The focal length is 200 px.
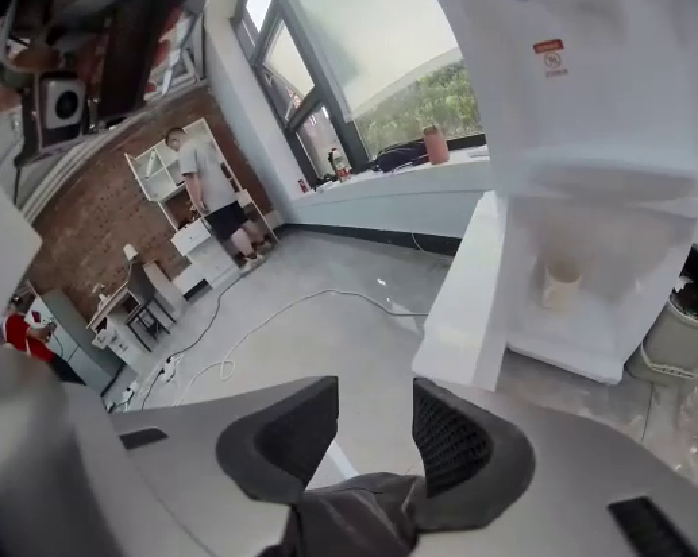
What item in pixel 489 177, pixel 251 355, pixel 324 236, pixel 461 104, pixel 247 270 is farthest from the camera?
pixel 247 270

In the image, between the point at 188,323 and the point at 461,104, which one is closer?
the point at 461,104

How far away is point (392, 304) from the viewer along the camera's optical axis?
29.76 inches

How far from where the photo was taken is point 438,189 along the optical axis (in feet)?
2.120

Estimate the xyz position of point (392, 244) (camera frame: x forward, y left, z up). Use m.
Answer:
(1.100, -0.237, 0.188)

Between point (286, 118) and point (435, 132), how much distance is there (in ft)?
6.099

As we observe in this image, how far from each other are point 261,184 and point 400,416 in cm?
318.5

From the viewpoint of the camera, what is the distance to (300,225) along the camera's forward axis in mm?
2341

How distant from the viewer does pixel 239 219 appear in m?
2.086

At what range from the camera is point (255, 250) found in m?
2.253

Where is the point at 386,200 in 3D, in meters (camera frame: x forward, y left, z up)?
(0.910, -0.172, 0.369)

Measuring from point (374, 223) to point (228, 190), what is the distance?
1766 mm

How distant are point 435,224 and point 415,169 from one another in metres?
0.230

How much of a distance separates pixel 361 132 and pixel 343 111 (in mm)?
191

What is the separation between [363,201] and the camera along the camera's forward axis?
1.065m

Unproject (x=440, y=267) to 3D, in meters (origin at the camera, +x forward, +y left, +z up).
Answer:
(0.772, -0.370, 0.045)

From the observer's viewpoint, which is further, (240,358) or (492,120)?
(240,358)

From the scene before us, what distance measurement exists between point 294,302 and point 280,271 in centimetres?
59.0

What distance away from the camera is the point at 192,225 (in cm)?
198.9

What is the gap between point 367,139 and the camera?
3.973 feet

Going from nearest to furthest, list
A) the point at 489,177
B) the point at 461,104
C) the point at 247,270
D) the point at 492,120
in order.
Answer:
the point at 492,120, the point at 489,177, the point at 461,104, the point at 247,270

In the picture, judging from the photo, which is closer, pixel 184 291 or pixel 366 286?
pixel 366 286

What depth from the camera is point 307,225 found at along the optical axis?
2117 millimetres
